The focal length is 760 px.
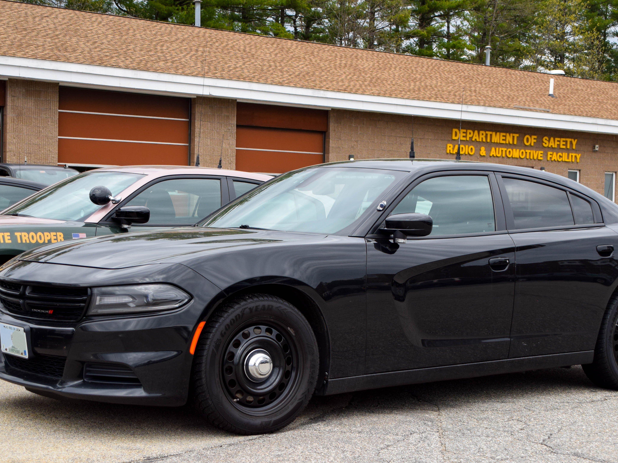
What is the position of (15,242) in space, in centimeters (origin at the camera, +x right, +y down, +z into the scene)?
(-218, 8, 578)

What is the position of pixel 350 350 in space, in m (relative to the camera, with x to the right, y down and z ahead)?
(0.23, 0.66, 4.22)

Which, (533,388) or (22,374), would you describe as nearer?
(22,374)

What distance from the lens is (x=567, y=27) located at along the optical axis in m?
50.8

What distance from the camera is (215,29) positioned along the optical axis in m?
25.7

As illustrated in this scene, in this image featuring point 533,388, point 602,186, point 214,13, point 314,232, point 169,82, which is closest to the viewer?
point 314,232

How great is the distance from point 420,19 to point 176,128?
97.0 feet

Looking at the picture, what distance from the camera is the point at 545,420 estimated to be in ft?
14.7

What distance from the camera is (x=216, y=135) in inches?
862

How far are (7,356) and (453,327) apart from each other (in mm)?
2509

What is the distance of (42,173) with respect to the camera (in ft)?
45.9

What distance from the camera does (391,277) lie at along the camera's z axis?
14.2 feet

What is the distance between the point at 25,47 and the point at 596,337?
18.2 metres

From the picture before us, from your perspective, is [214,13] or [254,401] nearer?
[254,401]

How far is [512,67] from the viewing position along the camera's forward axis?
49789 millimetres

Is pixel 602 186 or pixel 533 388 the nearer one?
pixel 533 388

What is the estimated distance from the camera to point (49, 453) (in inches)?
145

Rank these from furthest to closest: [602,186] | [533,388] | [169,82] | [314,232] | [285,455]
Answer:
[602,186] > [169,82] > [533,388] > [314,232] > [285,455]

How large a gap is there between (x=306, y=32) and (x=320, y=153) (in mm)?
22730

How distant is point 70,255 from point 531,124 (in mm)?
24551

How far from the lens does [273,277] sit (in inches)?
157

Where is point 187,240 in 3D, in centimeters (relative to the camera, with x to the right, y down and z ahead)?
(-66, 5, 421)

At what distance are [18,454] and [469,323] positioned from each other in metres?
2.59
